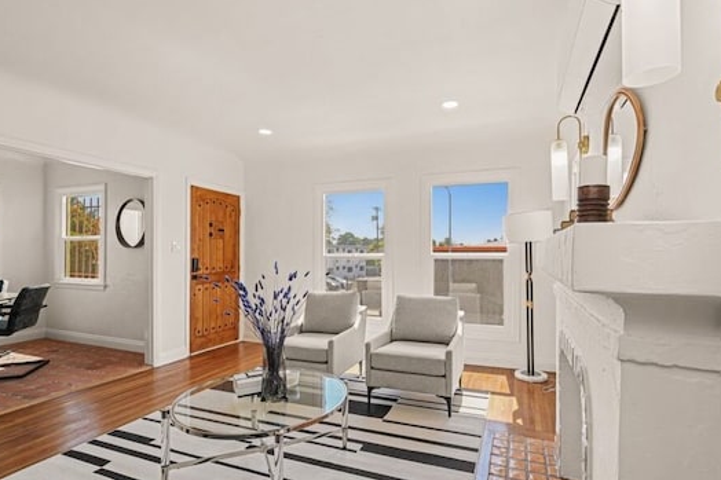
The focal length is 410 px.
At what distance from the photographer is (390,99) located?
3.54 m

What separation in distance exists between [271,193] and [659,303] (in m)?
5.21

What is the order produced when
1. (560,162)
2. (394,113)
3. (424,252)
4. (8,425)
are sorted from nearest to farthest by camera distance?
(560,162) → (8,425) → (394,113) → (424,252)

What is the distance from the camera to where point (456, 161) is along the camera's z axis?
15.0 feet

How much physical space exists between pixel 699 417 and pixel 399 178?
4.20 metres

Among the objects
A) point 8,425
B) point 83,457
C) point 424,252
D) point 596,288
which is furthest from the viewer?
point 424,252

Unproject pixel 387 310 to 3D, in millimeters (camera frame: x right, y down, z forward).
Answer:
(331, 841, 4881)

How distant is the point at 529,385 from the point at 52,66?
15.2 ft

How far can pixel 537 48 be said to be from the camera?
8.55 feet

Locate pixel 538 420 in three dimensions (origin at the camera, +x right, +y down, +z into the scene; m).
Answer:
(1.31, 1.32, 2.92)

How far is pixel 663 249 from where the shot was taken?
28.7 inches

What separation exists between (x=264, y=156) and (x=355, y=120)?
1.86 metres

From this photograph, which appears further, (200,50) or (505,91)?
(505,91)

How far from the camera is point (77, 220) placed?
578 cm

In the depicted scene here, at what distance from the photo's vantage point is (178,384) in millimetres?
3844

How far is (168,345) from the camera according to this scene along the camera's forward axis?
4601mm

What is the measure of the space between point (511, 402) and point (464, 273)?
1.59m

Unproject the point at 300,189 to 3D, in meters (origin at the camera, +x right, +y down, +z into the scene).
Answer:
(-0.78, -0.67, 5.46)

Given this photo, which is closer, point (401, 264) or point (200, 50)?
point (200, 50)

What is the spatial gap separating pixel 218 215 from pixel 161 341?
66.6 inches

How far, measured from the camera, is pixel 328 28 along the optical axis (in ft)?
7.99

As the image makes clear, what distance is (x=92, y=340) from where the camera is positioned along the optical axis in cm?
552

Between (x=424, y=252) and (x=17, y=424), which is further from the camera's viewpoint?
(x=424, y=252)
